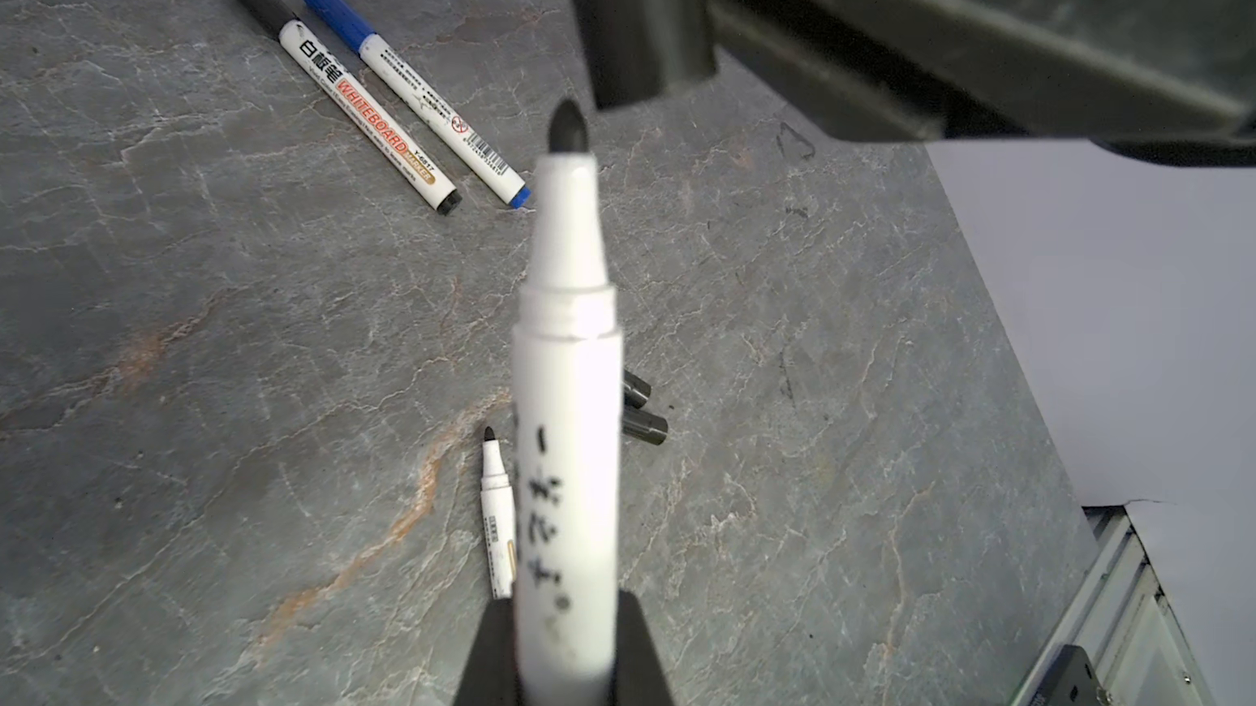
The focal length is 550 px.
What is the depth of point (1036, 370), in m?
0.576
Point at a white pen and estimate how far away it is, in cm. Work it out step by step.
Location: (568, 365)
Endpoints: (518, 456), (619, 456)
Size in pixels = 619 - 518 = 101 px
Real size ~ 1.2 cm
Distance = focal length * real size / size in pixels = 550 * 1.2 / 101 = 6.5 cm
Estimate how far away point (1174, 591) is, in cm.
55.3
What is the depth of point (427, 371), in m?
0.244
